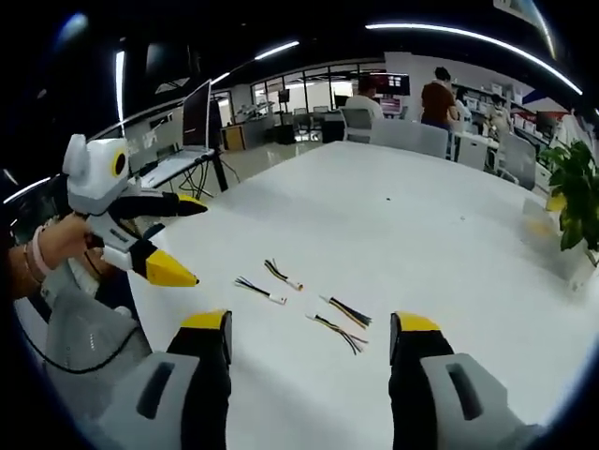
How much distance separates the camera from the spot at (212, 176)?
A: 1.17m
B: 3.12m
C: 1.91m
B

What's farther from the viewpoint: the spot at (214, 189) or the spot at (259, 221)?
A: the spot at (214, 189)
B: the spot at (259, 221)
A

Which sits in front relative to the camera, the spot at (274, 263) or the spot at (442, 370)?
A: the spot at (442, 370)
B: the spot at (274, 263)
A

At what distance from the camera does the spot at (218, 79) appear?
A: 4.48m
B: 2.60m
A

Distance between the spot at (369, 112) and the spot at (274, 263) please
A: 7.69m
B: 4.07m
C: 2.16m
C

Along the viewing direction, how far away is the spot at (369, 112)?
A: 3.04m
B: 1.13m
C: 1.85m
C

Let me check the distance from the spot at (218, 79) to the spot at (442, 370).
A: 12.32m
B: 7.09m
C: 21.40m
B

